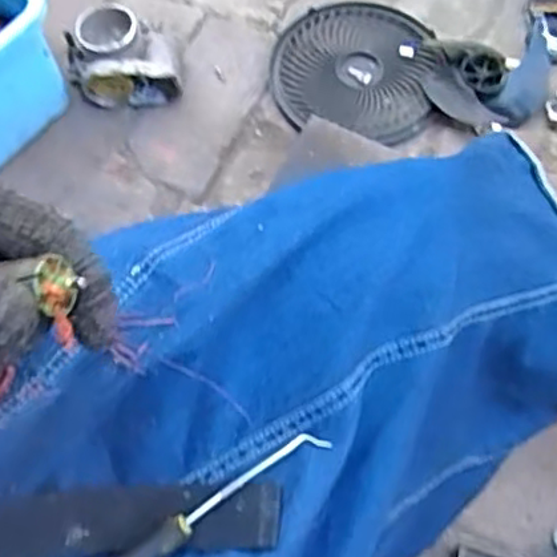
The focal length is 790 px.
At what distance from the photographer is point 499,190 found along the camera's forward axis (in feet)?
1.529

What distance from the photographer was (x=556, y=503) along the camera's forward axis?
0.709 metres

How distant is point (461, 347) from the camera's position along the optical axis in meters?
0.438

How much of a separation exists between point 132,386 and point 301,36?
63.3 centimetres

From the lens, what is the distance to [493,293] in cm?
43.7

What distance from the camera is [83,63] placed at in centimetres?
88.8

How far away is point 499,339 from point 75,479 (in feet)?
0.807

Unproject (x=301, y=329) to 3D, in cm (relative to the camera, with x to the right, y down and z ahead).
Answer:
(1.2, 2.5, 41.2)

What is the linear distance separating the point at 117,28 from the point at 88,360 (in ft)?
1.986

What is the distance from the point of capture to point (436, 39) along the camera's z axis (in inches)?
35.63

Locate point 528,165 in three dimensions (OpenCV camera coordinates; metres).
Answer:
(0.181, -0.082, 0.554)

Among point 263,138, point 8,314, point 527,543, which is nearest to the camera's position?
point 8,314

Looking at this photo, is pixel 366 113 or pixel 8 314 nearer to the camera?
pixel 8 314

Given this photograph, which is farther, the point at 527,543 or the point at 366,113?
the point at 366,113

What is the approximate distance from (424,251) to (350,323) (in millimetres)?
55

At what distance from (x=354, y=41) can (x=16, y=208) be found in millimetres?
703

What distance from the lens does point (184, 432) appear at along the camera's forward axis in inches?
16.33

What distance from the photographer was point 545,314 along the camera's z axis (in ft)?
1.552

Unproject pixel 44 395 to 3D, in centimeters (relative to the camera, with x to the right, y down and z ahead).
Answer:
(-11.5, 5.7, 40.7)

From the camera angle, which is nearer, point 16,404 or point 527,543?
point 16,404

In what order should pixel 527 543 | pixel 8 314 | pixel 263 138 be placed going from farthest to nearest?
pixel 263 138, pixel 527 543, pixel 8 314

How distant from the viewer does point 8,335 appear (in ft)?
0.884
